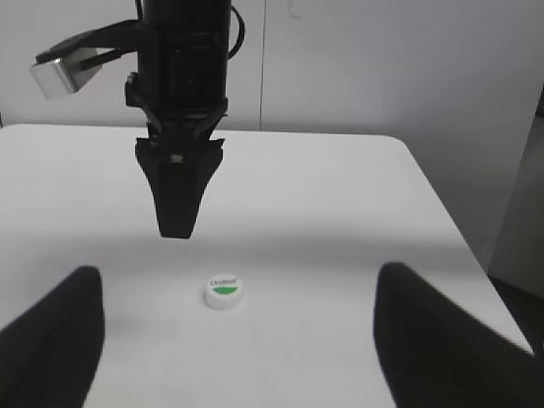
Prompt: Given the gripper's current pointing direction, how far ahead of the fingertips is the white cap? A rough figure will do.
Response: 24 centimeters from the fingertips.

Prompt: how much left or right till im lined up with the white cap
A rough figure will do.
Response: Close to 1 centimeter to the left.

